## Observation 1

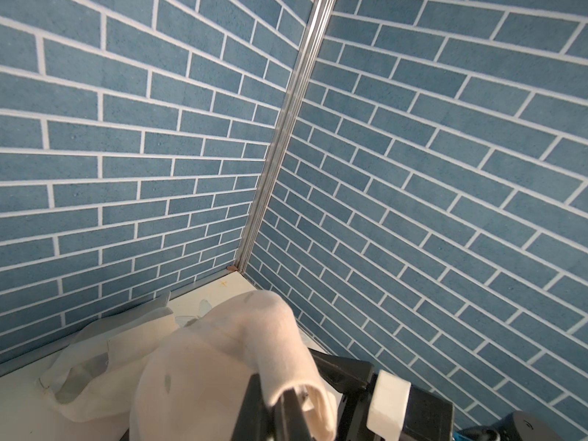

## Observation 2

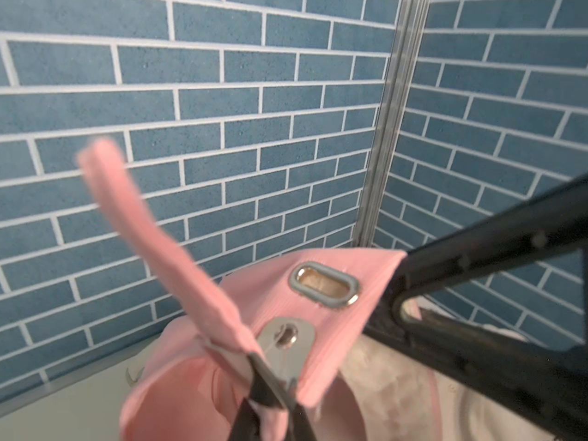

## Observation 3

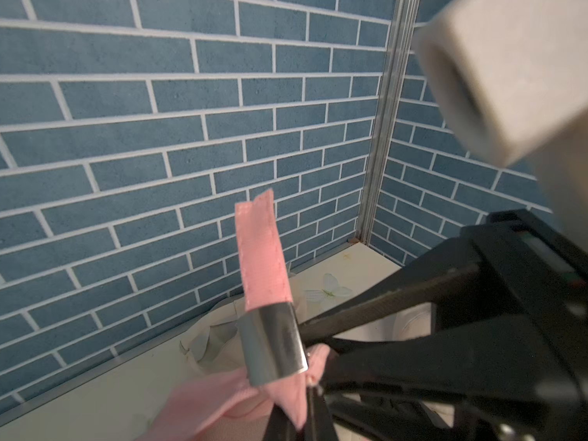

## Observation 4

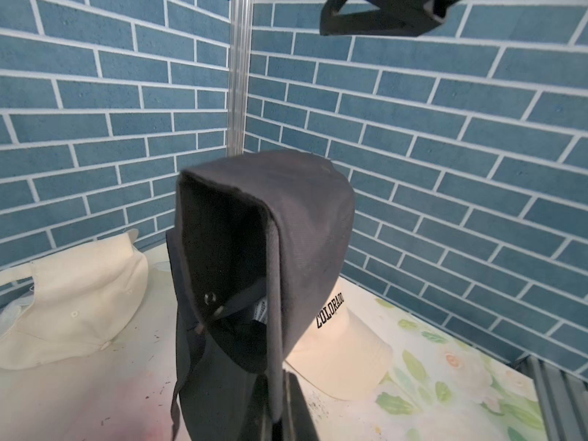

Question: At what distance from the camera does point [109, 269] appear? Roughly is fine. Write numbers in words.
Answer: Thirty-one centimetres.

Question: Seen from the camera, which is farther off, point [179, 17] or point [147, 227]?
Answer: Point [147, 227].

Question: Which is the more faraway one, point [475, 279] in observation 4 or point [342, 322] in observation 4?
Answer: Point [475, 279] in observation 4.

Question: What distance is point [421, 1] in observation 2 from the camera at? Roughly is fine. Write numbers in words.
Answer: Fifty-four centimetres.

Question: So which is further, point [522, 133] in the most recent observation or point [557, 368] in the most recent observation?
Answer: Point [557, 368] in the most recent observation.

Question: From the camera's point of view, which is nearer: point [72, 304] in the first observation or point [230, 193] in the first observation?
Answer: Point [72, 304] in the first observation.

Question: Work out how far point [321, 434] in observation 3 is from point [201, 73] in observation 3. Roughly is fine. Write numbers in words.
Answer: Forty-one centimetres.

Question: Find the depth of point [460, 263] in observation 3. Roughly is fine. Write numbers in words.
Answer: Nine centimetres.

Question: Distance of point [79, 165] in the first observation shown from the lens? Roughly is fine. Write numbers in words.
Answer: Thirty-three centimetres.

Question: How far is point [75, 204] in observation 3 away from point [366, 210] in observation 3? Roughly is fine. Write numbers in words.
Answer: Sixty-two centimetres.

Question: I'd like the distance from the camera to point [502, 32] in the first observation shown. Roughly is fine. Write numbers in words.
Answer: Forty-five centimetres.

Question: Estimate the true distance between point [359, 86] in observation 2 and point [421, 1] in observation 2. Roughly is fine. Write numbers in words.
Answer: Fifteen centimetres.

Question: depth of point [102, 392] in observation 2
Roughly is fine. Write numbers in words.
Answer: Thirty-eight centimetres.

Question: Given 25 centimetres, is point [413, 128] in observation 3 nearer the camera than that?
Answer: No.

